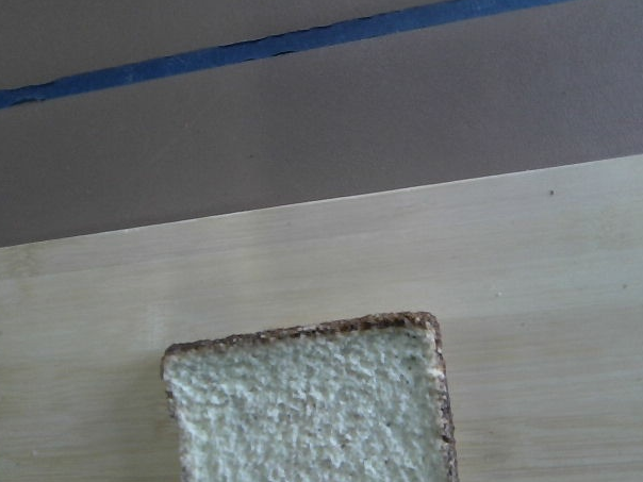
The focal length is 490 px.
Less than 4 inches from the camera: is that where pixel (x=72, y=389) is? Nope.
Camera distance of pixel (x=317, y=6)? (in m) 0.231
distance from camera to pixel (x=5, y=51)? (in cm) 25.9
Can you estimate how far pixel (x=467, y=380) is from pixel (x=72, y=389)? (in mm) 169
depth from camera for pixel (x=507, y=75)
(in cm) 21.3
